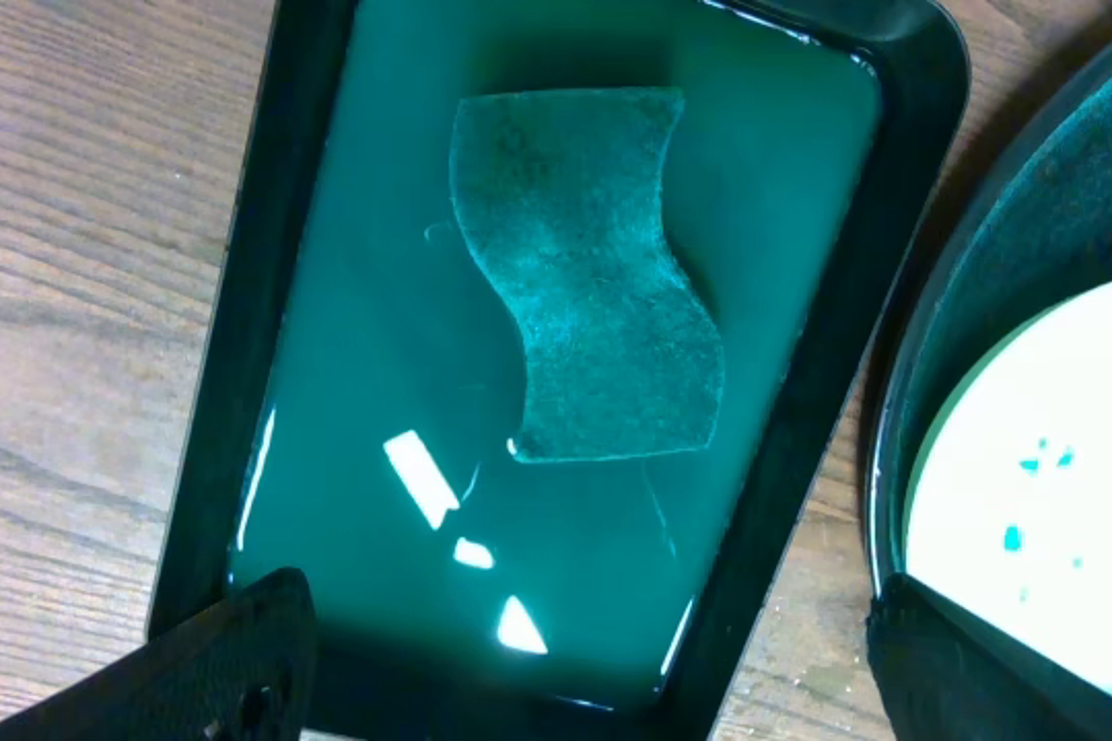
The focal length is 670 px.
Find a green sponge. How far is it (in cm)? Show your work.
Pixel: (559, 151)
Edge pixels: (558, 90), (617, 458)
Size in pixels = √((617 − 558)² + (458 − 90)²) = 373 px
Real size ≈ 11.6 cm
Depth = focal length × real size ÷ size in pixels = 670 × 11.6 ÷ 373 = 20.8 cm
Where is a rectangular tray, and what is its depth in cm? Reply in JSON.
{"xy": [375, 700], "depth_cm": 24.6}
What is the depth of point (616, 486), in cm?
24.9
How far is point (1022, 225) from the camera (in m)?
0.238
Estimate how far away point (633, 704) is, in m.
0.271
